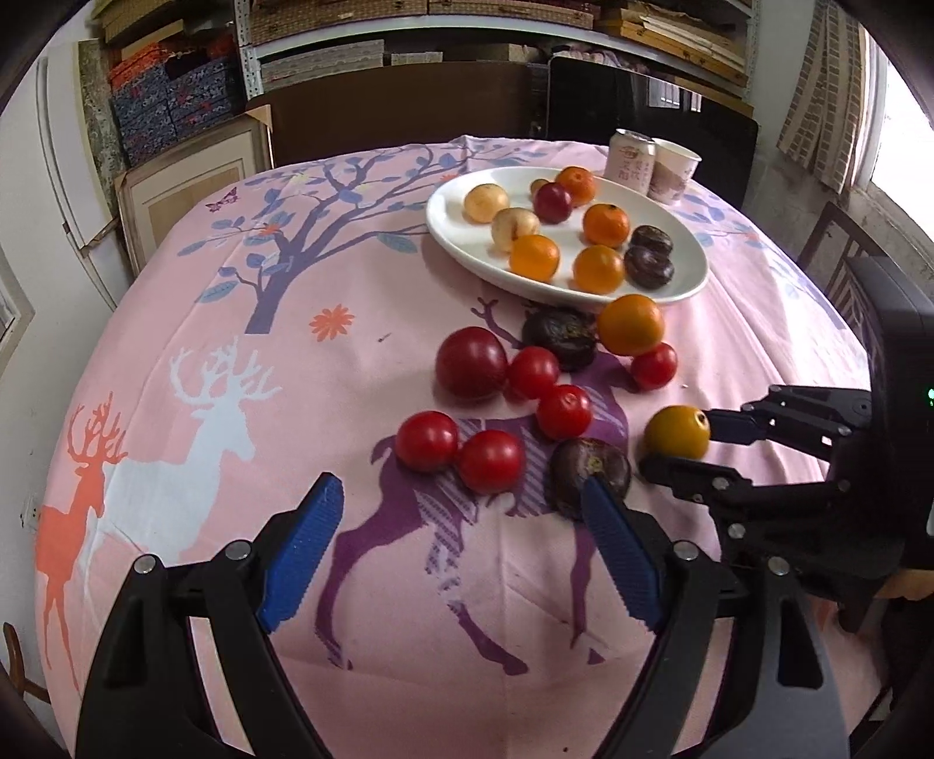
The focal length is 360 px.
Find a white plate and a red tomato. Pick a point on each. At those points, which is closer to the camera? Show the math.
White plate: at (478, 243), depth ≈ 28.9 cm
Red tomato: at (491, 459), depth ≈ 15.5 cm
Comparison: 15.5 < 28.9
Closer: red tomato
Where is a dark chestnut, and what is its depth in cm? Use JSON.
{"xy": [650, 270], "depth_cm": 24.3}
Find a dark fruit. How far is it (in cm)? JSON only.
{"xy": [578, 459], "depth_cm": 16.0}
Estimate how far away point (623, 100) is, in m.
1.72
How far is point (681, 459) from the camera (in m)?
0.14
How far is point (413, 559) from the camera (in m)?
0.15
